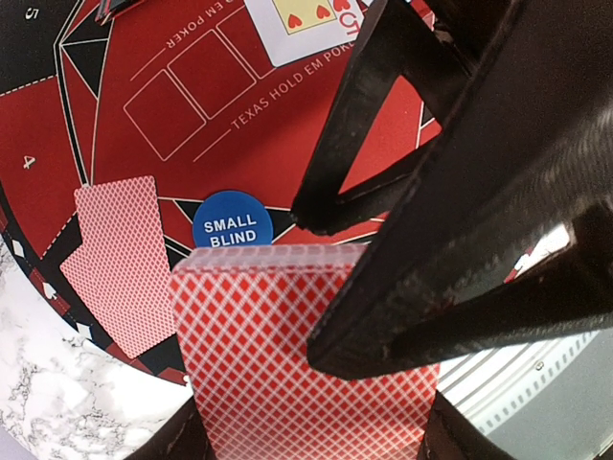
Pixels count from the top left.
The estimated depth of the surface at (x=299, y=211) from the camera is 10 centimetres.
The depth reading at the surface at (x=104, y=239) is 18 centimetres.
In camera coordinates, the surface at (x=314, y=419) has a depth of 7 centimetres.
